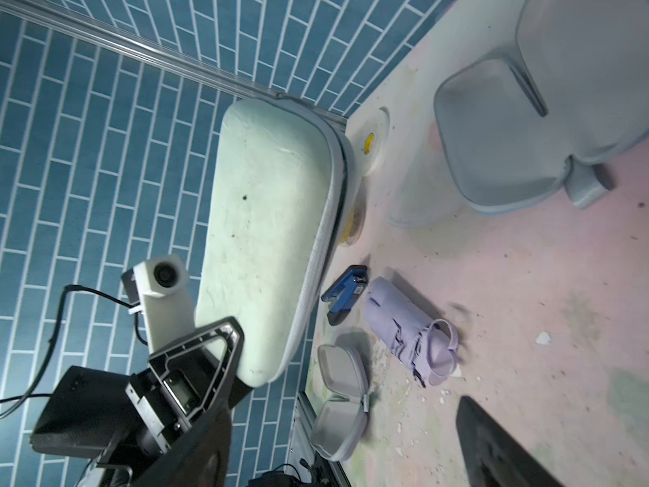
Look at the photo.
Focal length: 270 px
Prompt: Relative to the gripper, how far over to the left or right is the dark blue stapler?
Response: right: 18 millimeters

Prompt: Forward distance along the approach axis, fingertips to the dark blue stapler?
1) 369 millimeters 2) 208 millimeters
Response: 1

